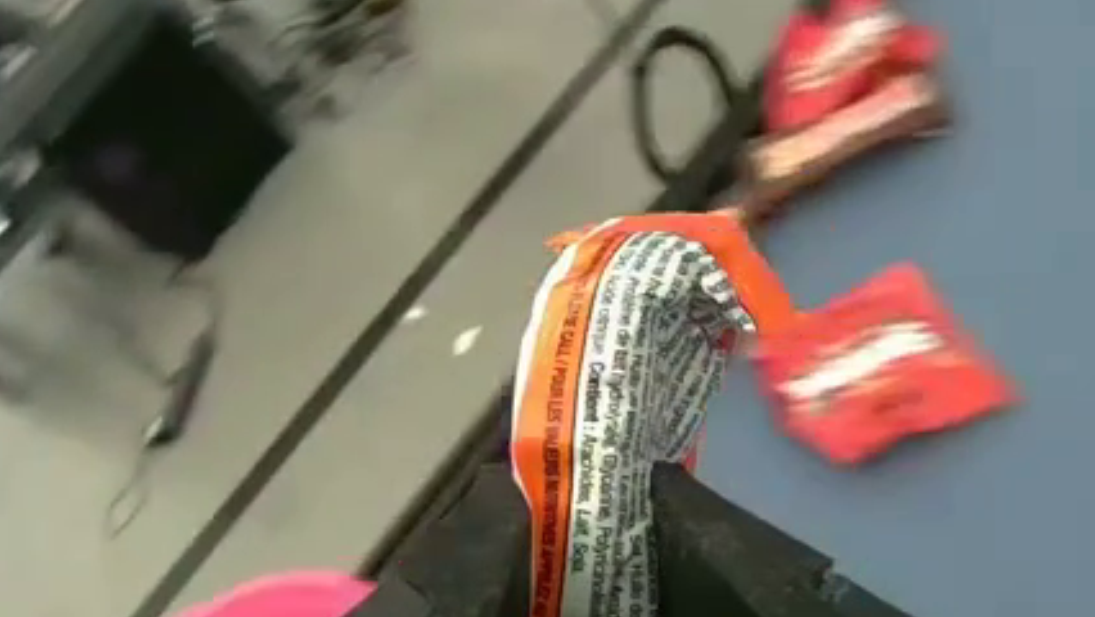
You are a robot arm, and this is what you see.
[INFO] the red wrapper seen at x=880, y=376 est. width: 0.079 m
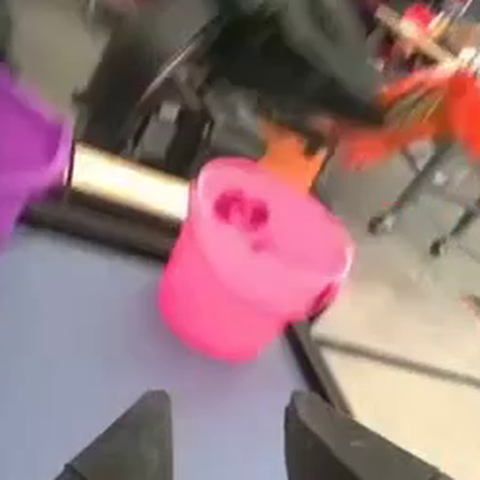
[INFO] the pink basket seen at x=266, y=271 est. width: 0.127 m
